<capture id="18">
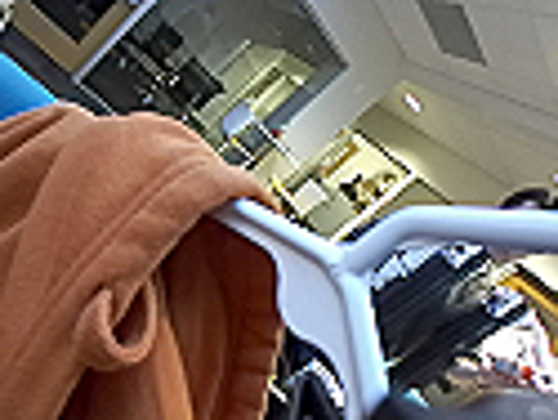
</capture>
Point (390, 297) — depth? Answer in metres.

1.25

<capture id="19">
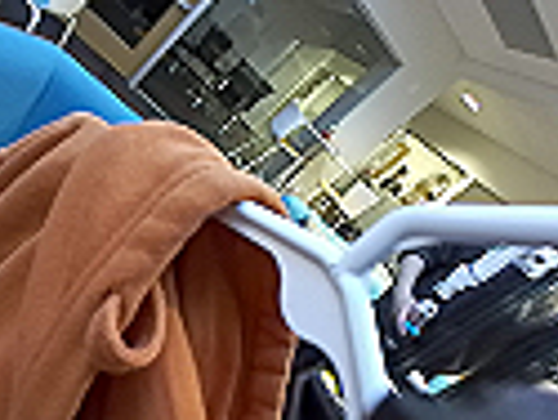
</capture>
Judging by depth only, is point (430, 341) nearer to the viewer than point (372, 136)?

Yes

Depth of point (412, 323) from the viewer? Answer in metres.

1.19

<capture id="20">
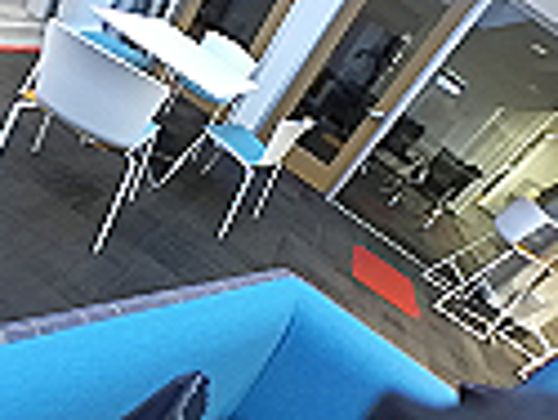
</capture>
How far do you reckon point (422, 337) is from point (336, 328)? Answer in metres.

1.91

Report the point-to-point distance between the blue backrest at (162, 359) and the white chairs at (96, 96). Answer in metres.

1.08

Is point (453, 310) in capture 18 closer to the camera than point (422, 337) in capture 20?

Yes

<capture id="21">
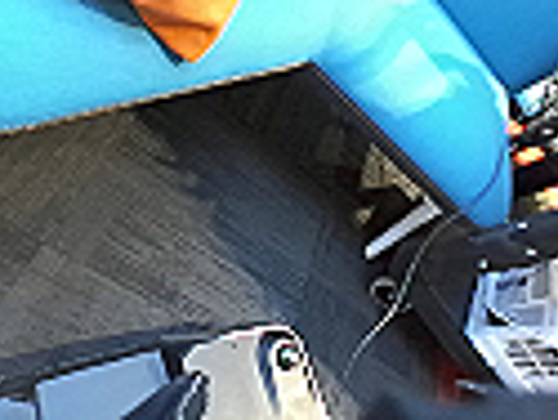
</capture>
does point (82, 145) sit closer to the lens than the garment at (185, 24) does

No

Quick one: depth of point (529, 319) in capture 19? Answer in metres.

1.18

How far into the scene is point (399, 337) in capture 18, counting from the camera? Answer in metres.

1.31

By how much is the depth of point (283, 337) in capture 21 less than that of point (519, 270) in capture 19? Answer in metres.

0.44

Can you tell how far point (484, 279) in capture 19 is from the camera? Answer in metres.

1.14

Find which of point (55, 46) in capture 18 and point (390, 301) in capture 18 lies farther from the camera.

point (55, 46) in capture 18

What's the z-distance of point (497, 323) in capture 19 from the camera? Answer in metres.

1.17

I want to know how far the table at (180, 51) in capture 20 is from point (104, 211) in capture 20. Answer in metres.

0.91

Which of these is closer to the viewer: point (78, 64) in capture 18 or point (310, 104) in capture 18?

point (78, 64) in capture 18

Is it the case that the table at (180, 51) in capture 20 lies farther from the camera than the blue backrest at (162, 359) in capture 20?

Yes

